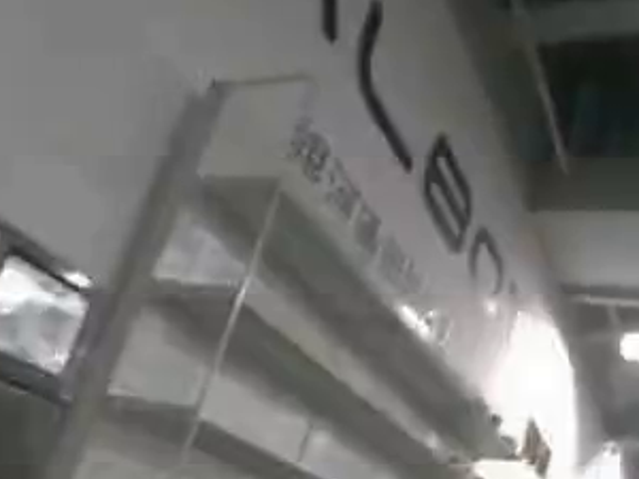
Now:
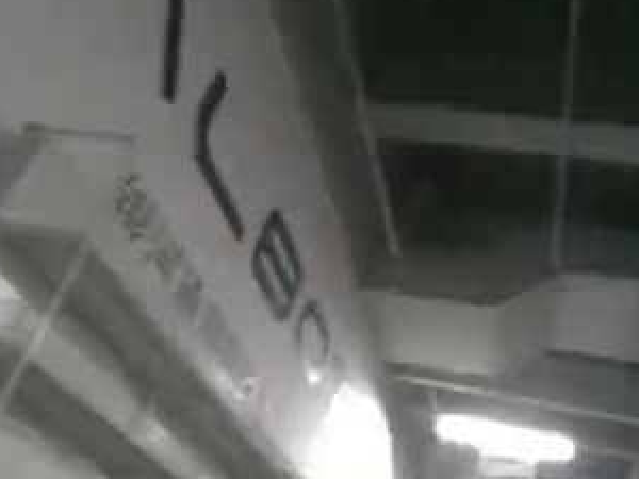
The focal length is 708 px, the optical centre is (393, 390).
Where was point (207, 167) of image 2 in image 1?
[372, 102]
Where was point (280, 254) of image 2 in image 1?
[449, 183]
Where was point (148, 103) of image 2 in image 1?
[311, 43]
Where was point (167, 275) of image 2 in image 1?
[347, 214]
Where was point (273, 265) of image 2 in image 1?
[444, 194]
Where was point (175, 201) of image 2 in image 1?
[348, 140]
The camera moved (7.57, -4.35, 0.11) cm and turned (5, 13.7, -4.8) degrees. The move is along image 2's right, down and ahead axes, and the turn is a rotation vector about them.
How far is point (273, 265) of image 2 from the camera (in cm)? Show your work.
Same point in image 1: (444, 194)
Lens distortion: small
Corrected for the turn = (444, 194) rotated by (-5, -13.7, 4.8) degrees = (288, 256)
Disparity in x = 288 − 273 = 15 px
Pixels from centre = 288 − 393 = -105 px
Depth = (focal length × move right − pixels from centre × move ahead) / disparity = (708 × 7.57 − (-105) × 0.11) / 15 = (5359.56 − (-11.55)) / 15 = 5371.11 / 15 = 358.1 cm
